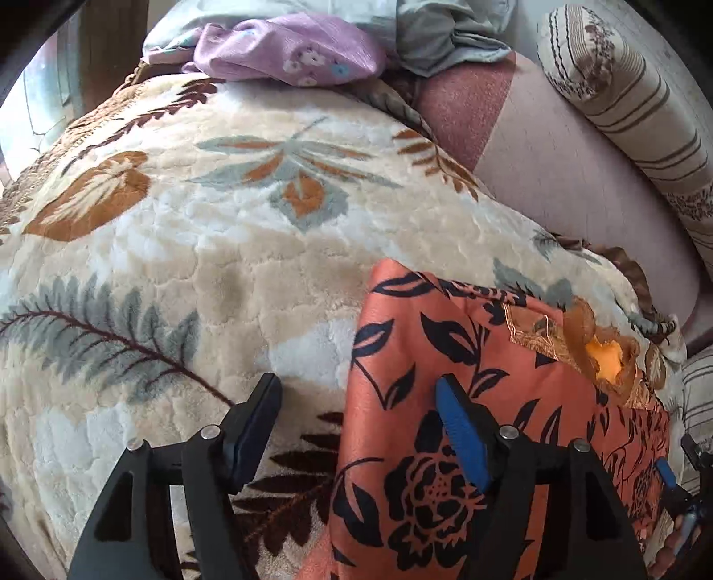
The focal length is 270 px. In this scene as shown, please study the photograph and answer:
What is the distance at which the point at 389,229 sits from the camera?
188 millimetres

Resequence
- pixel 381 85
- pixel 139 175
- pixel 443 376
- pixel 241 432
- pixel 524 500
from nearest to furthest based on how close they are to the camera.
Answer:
pixel 524 500 < pixel 241 432 < pixel 443 376 < pixel 139 175 < pixel 381 85

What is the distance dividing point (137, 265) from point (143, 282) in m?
0.015

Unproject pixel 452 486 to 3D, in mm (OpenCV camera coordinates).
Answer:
(43, 79, 97)

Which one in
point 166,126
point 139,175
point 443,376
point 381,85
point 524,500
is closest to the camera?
point 524,500

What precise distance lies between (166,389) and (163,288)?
5.4 centimetres

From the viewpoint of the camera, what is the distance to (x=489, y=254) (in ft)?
0.683

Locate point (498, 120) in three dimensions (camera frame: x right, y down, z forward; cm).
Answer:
(16.9, -22.0, 23.5)

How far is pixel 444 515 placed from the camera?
89 millimetres

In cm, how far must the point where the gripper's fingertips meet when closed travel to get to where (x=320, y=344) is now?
2.4

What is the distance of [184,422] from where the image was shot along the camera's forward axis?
98 millimetres

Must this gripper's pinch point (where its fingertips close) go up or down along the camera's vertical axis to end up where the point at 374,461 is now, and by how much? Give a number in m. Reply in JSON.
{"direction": "down", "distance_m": 0.025}

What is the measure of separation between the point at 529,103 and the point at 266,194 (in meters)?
0.320

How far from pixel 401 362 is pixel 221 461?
82 millimetres

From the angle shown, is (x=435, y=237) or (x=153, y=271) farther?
(x=435, y=237)

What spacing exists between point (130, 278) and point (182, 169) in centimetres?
10.5

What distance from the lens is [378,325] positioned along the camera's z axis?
0.401 feet

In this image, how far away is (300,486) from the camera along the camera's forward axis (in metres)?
0.100

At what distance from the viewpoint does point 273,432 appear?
0.109 meters

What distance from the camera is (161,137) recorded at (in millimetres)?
181

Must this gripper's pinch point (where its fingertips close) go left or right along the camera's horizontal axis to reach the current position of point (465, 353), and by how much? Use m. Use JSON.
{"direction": "right", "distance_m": 0.055}

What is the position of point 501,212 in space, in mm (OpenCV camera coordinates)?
(157, -101, 251)

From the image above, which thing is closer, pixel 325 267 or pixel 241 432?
pixel 241 432

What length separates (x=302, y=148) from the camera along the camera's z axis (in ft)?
0.680

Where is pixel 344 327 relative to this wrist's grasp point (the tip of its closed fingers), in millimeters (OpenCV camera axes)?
(-6, -24, 10)

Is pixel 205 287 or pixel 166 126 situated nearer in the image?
pixel 205 287
